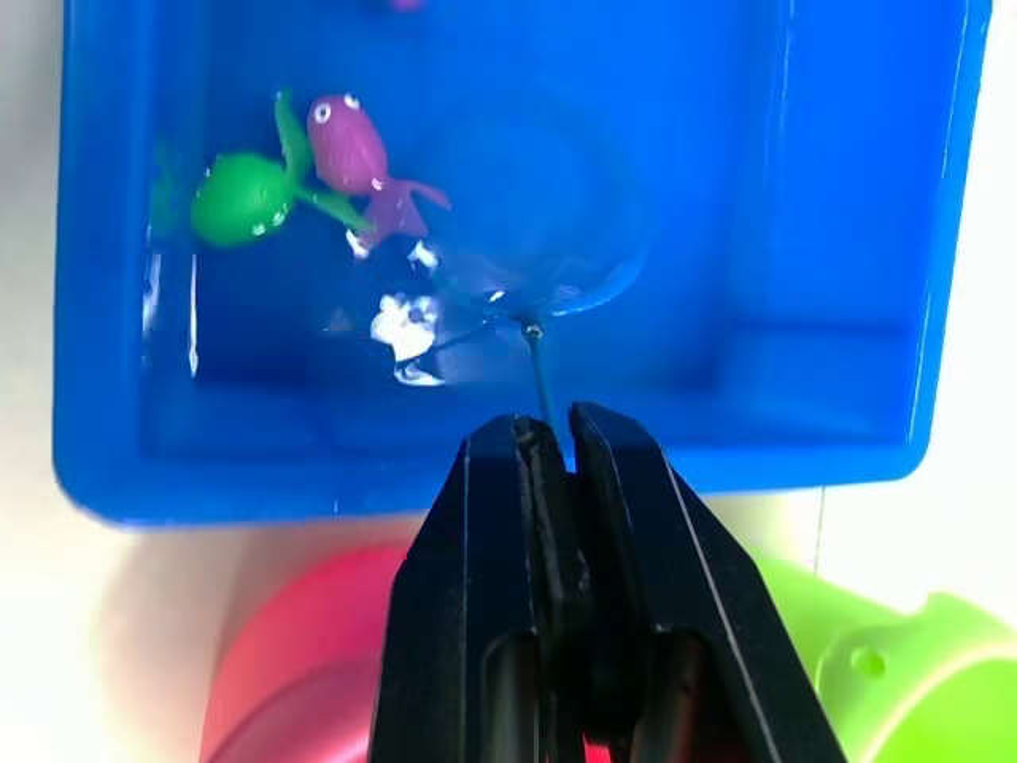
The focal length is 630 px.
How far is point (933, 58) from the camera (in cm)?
17.3
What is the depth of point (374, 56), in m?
0.165
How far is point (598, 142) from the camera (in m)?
0.197
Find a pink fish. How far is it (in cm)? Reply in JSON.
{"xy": [351, 159], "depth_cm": 15.8}
